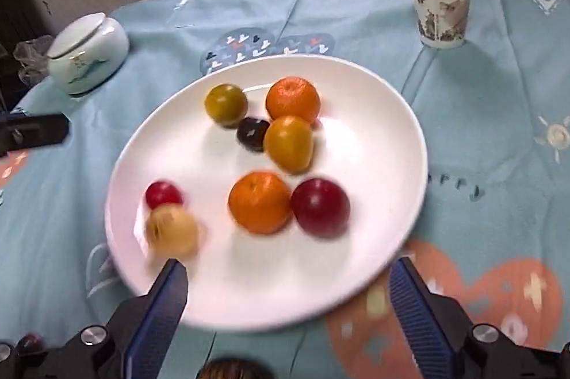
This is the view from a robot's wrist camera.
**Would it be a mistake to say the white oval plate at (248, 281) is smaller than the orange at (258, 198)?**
Yes.

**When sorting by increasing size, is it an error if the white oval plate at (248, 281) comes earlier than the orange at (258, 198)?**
Yes.

